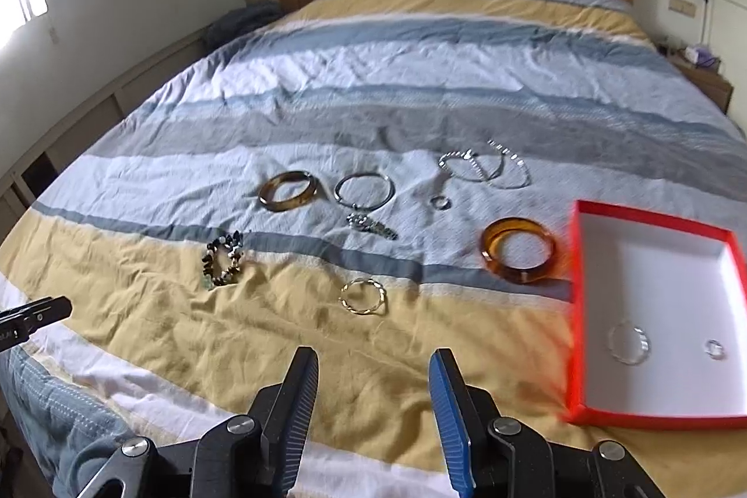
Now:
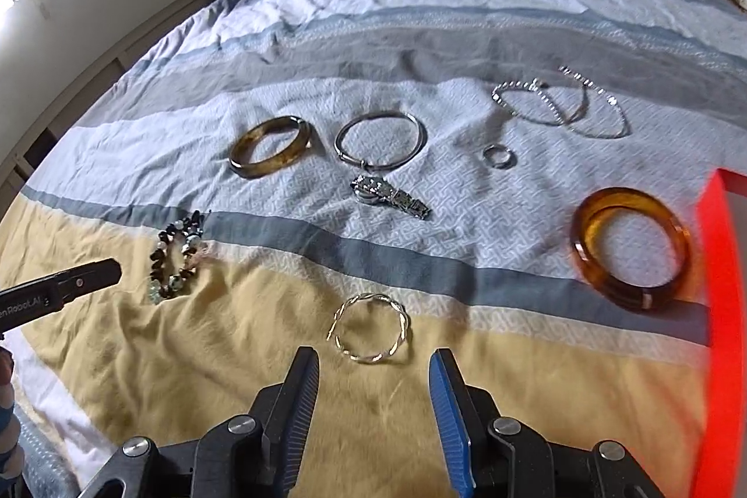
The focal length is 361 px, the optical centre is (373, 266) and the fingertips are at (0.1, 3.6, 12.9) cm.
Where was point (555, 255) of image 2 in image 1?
[470, 256]
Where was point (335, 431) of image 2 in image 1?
[345, 348]
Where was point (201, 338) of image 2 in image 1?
[253, 305]
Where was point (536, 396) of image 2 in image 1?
[458, 325]
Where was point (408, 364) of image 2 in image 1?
[385, 315]
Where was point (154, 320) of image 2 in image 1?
[211, 298]
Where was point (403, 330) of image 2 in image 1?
[382, 296]
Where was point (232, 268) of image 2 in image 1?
[270, 266]
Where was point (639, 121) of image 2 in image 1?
[538, 175]
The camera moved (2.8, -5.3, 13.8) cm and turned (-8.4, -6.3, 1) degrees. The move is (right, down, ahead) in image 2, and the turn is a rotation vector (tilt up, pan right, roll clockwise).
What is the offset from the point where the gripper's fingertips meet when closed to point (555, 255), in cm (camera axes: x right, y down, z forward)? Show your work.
In image 1: (470, 256)
Lens distortion: large, but it has little effect on this depth
With the camera's turn undone = (470, 256) rotated by (8.4, 6.3, -1) degrees = (515, 199)
Disparity in y = 199 − 255 = -56 px
Pixels from centre = 199 − 266 = -67 px
Depth = (focal length × move down − pixels from centre × move ahead) / disparity = (361 × (-5.3) − (-67) × 13.8) / (-56) = (-1913.3 − (-924.6)) / (-56) = -988.7 / (-56) = 17.7 cm
Right of the camera ≈ 9.8 cm
Down from the camera ≈ -0.6 cm
From the fingertips = (right, down, depth) − fingertips = (9.8, -0.6, 17.7) − (0.1, 3.6, 12.9) = (9.7, -4.2, 4.8) cm
Between the fingers? no
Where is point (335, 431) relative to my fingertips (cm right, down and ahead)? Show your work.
In image 1: (345, 348)
Lens distortion: too large to triangulate
Depth ≈ 15.5 cm
Right of the camera ≈ -1.8 cm
Down from the camera ≈ 7.7 cm
From the fingertips = (right, down, depth) − fingertips = (-1.8, 7.7, 15.5) − (0.1, 3.6, 12.9) = (-1.9, 4.1, 2.6) cm
Between the fingers? no
